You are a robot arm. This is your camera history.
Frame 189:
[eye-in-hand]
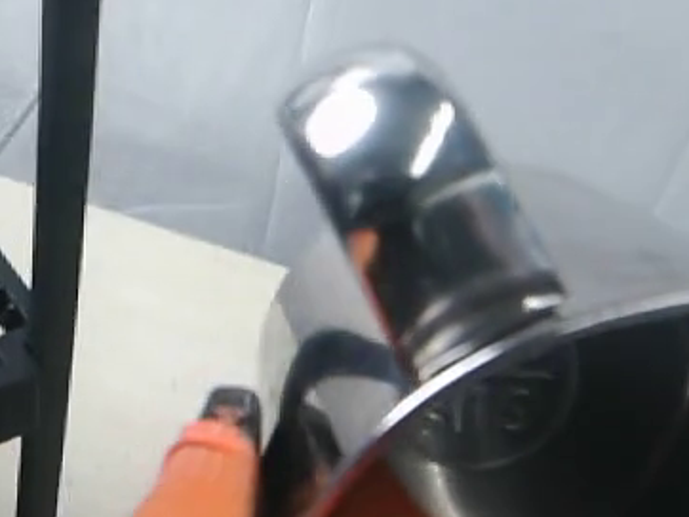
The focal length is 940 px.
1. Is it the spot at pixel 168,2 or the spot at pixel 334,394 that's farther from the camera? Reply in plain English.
Between the spot at pixel 168,2 and the spot at pixel 334,394, the object deeper in the scene is the spot at pixel 168,2.
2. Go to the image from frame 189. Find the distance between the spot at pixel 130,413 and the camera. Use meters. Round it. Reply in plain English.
The distance between the lens and the spot at pixel 130,413 is 0.50 meters.
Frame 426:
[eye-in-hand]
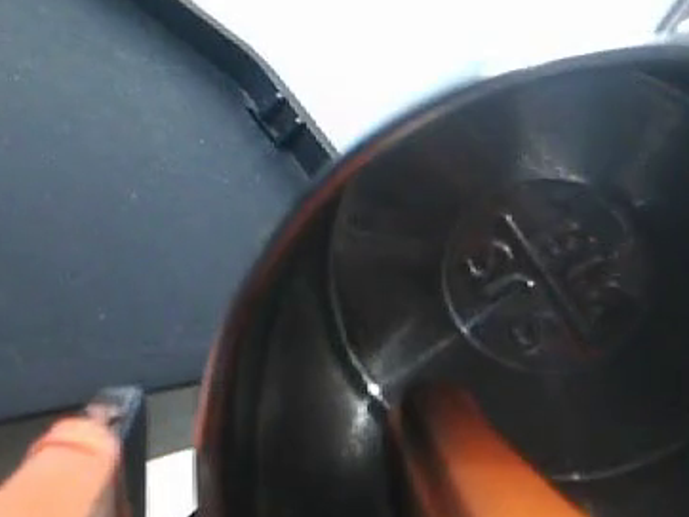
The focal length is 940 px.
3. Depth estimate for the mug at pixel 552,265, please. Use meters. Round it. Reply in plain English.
Along the camera's viewing axis, the mug at pixel 552,265 is 0.13 meters out.
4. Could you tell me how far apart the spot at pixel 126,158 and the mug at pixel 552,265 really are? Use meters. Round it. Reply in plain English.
The spot at pixel 126,158 and the mug at pixel 552,265 are 0.10 meters apart.
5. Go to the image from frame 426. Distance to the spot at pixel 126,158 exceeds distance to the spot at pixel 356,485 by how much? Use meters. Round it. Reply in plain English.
Relative to the spot at pixel 356,485, the spot at pixel 126,158 is further back by 0.07 meters.
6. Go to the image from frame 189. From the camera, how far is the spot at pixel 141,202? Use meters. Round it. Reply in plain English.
The depth of the spot at pixel 141,202 is 0.67 meters.
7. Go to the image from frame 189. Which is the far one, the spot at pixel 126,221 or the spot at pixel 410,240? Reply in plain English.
Looking at the spot at pixel 126,221 and the spot at pixel 410,240, the one further back is the spot at pixel 126,221.
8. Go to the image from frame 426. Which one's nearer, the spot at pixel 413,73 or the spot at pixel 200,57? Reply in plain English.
Of the spot at pixel 200,57 and the spot at pixel 413,73, the one nearer the lens is the spot at pixel 200,57.
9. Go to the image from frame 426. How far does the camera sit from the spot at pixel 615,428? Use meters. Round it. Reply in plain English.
Looking through the camera, the spot at pixel 615,428 is about 0.14 meters away.
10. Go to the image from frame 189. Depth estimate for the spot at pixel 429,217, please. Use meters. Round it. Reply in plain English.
From the lens, the spot at pixel 429,217 is about 0.08 meters away.
